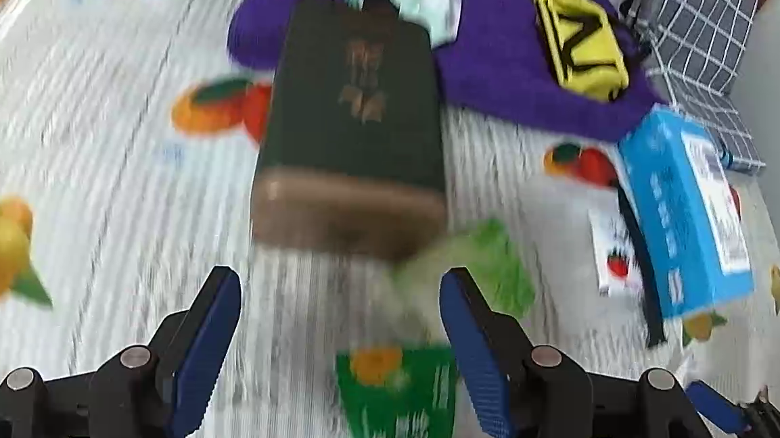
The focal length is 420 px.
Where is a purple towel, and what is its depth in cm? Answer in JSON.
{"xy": [510, 45], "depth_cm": 32.3}
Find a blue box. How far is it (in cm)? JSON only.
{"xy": [686, 214], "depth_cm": 21.4}
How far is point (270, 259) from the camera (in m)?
0.199
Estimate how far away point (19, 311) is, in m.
0.152
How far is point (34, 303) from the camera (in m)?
0.157
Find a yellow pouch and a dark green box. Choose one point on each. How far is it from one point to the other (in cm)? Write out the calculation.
Yellow pouch: at (581, 42), depth ≈ 30.1 cm
Dark green box: at (354, 119), depth ≈ 17.2 cm
Difference in the image plane ≈ 21.8 cm
Depth difference = 30.1 - 17.2 = 12.9 cm
Total distance = √(difference in the image plane² + depth difference²) = √(21.8² + 12.9²) = 25.3 cm
